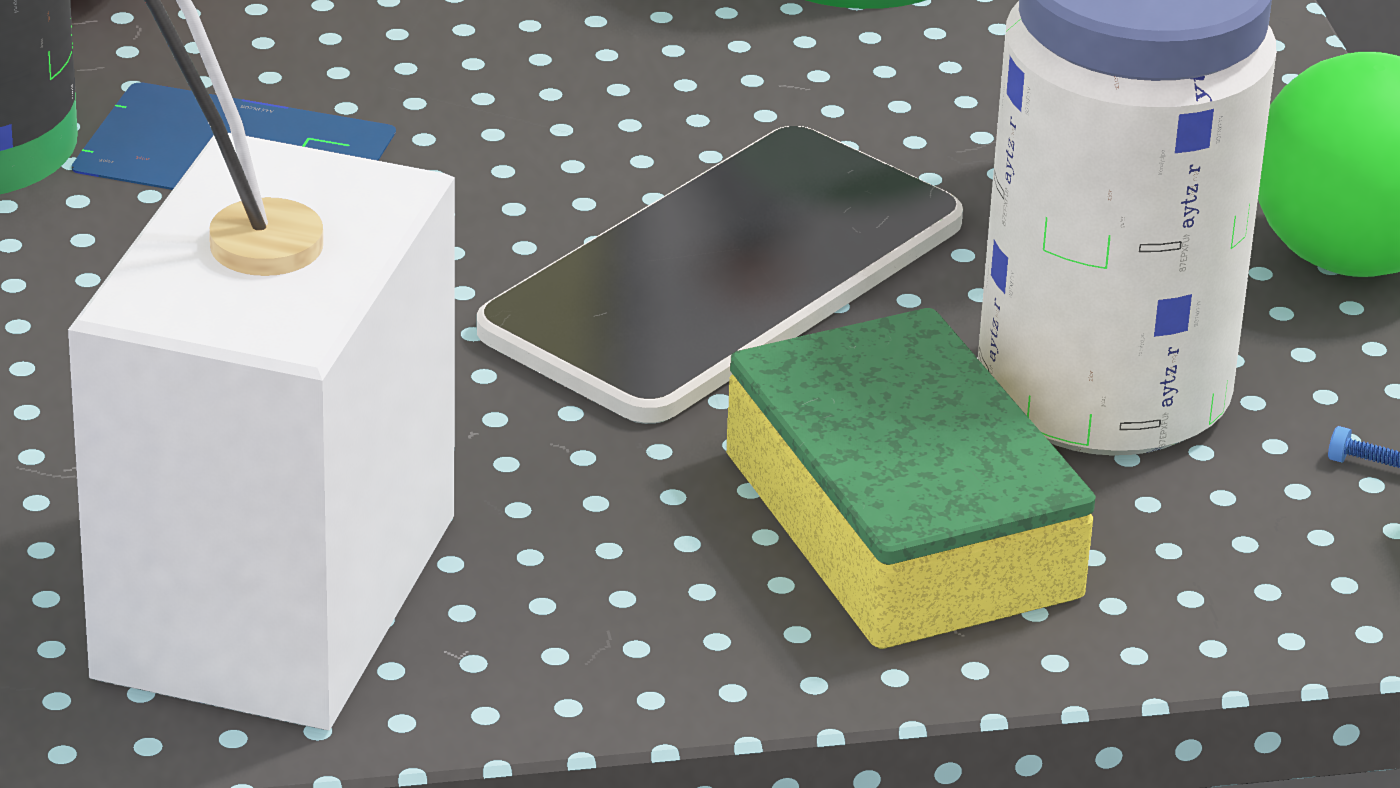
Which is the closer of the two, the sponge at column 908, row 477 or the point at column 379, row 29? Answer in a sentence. From the camera's viewpoint, the closer of the sponge at column 908, row 477 and the point at column 379, row 29 is the sponge at column 908, row 477.
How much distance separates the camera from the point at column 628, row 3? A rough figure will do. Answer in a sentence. From the look of it, the point at column 628, row 3 is 1.4 m from the camera.
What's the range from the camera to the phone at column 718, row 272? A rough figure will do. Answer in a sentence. The distance from the camera to the phone at column 718, row 272 comes out to 1.2 m.
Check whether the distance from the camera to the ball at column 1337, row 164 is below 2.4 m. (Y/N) Y.
